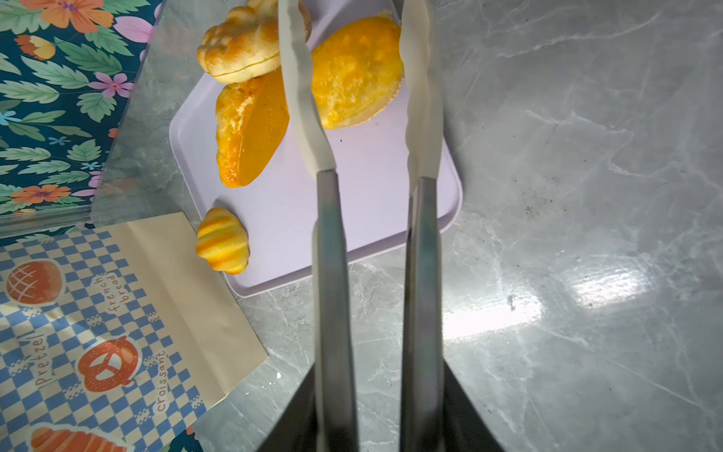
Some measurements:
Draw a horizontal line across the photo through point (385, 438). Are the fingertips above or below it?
Above
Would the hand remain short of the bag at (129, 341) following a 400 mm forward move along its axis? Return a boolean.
False
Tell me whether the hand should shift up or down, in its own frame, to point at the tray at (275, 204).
down
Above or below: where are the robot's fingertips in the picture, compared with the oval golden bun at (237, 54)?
Below
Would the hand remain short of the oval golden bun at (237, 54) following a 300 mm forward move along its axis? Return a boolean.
False
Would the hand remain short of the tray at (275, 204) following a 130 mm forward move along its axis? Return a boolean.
True
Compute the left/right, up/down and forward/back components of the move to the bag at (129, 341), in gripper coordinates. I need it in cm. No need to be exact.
left 30; down 17; forward 15
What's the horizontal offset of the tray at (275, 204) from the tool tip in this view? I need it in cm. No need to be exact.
left 13
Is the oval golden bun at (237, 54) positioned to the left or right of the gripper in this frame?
left
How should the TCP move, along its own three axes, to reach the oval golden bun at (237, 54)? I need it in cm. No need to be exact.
left 11; up 11; forward 17
